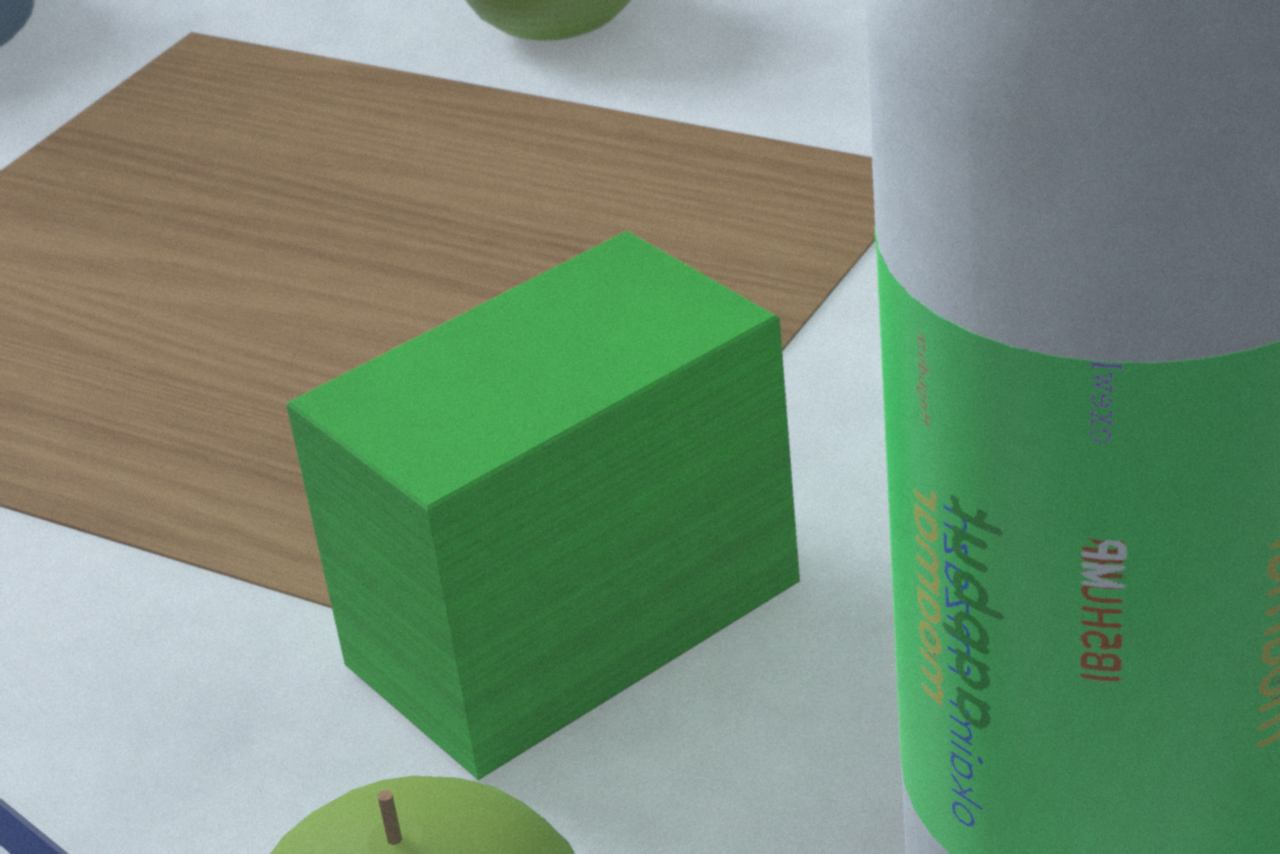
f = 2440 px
Question: Can you measure the spot at pixel <454, 14> to the block seen at <551, 495>?
Answer: 0.343 m

Question: Compute the depth of the block seen at <551, 495> in camera coordinates.
Answer: 0.472 m

Question: please estimate depth for the spot at pixel <890, 504>
Answer: 0.392 m

